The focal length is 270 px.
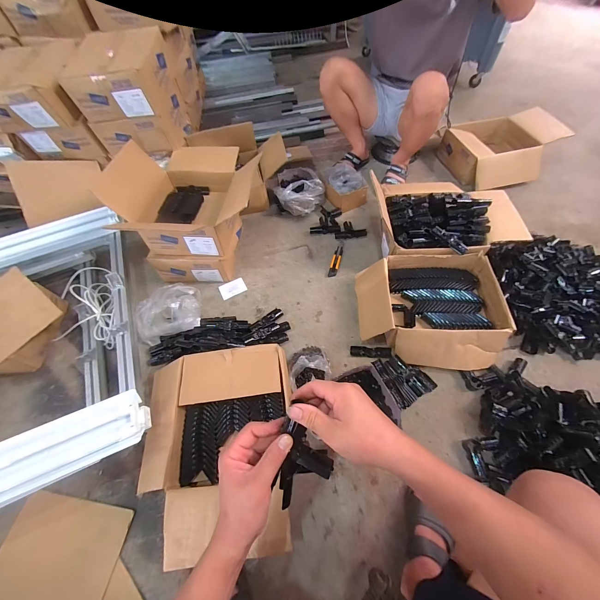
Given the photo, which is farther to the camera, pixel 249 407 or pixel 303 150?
pixel 303 150

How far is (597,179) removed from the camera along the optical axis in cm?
121.0

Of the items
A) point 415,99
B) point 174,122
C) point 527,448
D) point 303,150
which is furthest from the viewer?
point 303,150

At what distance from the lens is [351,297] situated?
37.59 inches

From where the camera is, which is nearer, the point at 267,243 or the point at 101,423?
the point at 101,423

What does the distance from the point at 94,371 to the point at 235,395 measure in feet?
1.64

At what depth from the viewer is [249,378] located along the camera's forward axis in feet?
2.36

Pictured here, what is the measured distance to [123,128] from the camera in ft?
3.38

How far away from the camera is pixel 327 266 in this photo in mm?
1044

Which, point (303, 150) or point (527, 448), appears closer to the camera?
point (527, 448)

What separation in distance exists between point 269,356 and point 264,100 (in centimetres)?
174.9

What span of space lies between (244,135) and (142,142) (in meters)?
0.42

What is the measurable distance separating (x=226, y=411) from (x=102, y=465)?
0.39m

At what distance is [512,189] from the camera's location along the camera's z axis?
4.177 ft

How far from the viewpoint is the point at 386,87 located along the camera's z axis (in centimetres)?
120.7

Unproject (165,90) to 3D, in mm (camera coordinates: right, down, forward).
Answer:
(-513, -799, 1024)

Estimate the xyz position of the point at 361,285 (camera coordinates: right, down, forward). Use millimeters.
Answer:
(207, -51, 911)

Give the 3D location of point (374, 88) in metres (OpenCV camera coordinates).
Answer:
(0.338, -0.957, 1.217)

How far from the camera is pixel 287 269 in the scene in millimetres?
1055

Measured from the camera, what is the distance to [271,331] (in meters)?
0.88

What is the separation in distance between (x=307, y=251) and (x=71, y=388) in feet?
3.18

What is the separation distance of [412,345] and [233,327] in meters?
0.54

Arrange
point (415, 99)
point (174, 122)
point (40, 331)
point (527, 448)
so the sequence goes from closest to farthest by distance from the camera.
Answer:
1. point (527, 448)
2. point (40, 331)
3. point (415, 99)
4. point (174, 122)
